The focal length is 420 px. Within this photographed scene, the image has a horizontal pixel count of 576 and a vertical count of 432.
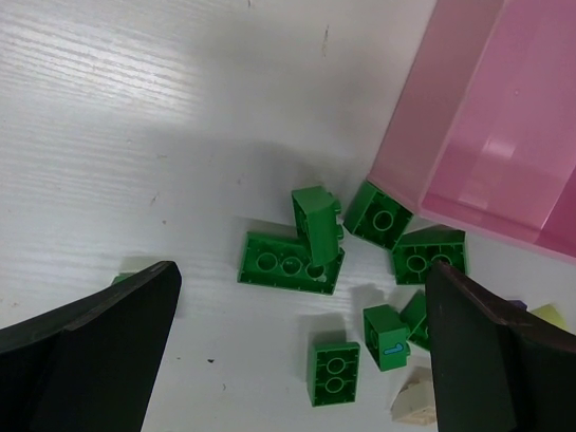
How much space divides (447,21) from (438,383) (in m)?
0.188

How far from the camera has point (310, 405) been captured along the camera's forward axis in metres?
0.311

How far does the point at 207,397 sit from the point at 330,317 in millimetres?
105

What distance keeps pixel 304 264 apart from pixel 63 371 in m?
0.189

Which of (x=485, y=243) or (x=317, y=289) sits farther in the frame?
(x=485, y=243)

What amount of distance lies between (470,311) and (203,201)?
185 millimetres

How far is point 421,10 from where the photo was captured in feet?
0.777

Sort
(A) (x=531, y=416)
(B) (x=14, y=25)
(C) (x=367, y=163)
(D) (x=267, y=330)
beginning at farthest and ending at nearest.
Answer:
(D) (x=267, y=330) → (C) (x=367, y=163) → (B) (x=14, y=25) → (A) (x=531, y=416)

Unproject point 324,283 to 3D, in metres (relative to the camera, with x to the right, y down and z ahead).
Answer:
(0.024, 0.044, 0.270)

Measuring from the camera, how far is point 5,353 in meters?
0.072

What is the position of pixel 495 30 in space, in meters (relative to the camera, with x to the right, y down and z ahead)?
(0.090, -0.081, 0.178)

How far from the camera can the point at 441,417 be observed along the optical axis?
0.367ft

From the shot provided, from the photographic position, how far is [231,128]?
24.0 centimetres

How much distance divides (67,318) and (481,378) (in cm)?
9.2

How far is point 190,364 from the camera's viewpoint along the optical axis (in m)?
0.283

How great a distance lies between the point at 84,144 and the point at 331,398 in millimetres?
227

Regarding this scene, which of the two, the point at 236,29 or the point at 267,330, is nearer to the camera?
the point at 236,29

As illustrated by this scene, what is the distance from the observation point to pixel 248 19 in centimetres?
22.5

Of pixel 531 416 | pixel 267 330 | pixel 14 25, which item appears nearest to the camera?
pixel 531 416

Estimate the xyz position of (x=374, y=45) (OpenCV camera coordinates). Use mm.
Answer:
(50, -98, 239)

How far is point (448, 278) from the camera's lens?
117 mm

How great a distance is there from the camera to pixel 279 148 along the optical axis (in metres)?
0.248

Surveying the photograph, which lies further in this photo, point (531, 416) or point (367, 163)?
point (367, 163)
